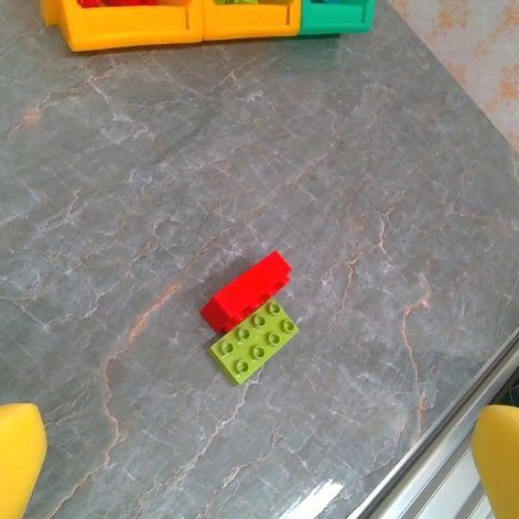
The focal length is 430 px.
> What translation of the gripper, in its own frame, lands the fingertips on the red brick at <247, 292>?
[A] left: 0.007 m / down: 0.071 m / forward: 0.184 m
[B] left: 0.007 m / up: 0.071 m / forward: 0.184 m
A
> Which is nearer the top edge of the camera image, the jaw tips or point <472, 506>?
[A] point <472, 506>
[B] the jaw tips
B
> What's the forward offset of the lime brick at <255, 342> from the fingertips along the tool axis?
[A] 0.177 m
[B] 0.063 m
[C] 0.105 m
A
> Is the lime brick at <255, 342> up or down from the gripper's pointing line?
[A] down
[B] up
A
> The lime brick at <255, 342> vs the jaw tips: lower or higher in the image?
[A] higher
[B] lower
A
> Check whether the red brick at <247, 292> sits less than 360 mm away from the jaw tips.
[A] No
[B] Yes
B
